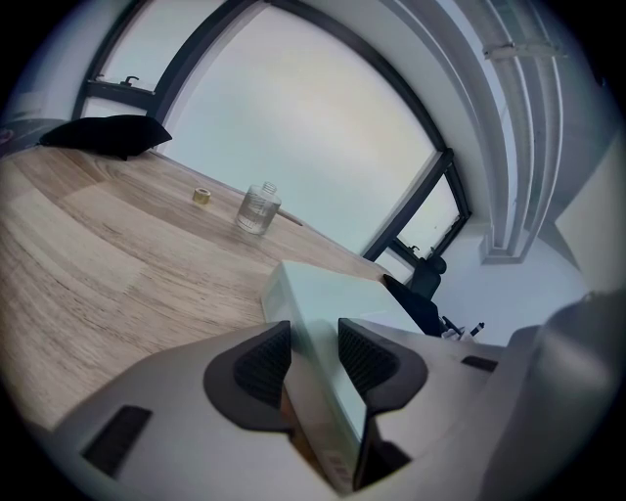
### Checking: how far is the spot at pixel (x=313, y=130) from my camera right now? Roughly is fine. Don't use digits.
six hundred forty-eight millimetres

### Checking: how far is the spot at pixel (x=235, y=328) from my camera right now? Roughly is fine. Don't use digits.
one hundred eighteen millimetres

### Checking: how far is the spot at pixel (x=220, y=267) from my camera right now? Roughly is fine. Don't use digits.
one hundred sixty-two millimetres

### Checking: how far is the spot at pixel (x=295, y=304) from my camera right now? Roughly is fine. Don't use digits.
one hundred twenty-two millimetres

